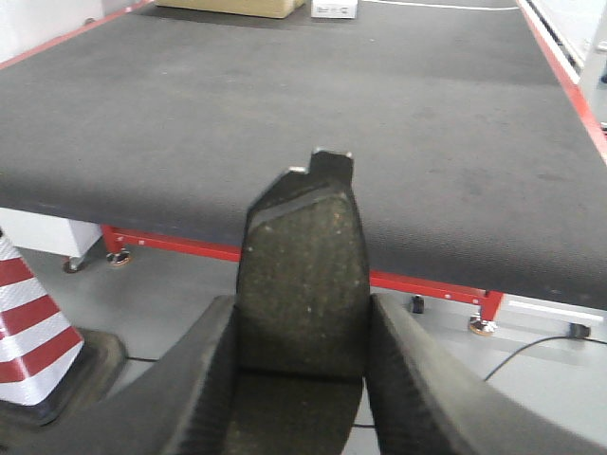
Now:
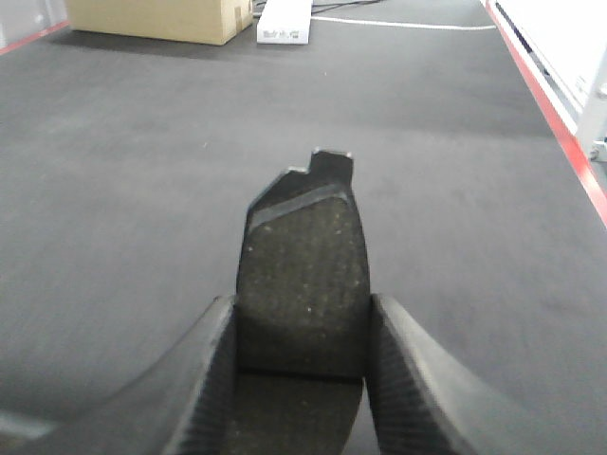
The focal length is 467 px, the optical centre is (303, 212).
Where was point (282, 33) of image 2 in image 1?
[333, 9]
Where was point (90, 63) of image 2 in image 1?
[178, 30]
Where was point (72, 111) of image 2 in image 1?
[174, 61]
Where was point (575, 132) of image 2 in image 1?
[578, 82]
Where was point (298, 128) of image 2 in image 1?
[353, 76]
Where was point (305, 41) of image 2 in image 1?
[353, 16]
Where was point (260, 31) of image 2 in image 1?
[315, 7]
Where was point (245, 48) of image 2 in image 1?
[302, 21]
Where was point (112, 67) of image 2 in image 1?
[196, 33]
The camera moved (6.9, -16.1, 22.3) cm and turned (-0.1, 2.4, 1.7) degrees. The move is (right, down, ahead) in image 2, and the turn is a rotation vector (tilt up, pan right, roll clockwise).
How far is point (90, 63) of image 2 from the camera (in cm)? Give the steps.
In image 1: (178, 30)
Lens distortion: small
Without the rotation = (178, 30) rotated by (0.1, -2.4, -1.7) degrees = (151, 31)
Shift in x = 151 - 90 = 61 px
Pixels from centre = 151 - 303 = -152 px
Depth = (focal length × move right - pixels from centre × move ahead) / shift = (467 × 6.9 - (-152) × 22.3) / 61 = (3222.3 - (-3389.6)) / 61 = 6611.9 / 61 = 108.4 cm
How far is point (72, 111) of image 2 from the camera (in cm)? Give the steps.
In image 1: (174, 61)
Lens distortion: small
Without the rotation = (174, 61) rotated by (0.1, -2.4, -1.7) degrees = (148, 62)
Shift in x = 148 - 72 = 76 px
Pixels from centre = 148 - 303 = -155 px
Depth = (focal length × move right - pixels from centre × move ahead) / shift = (467 × 6.9 - (-155) × 22.3) / 76 = (3222.3 - (-3456.5)) / 76 = 6678.8 / 76 = 87.9 cm
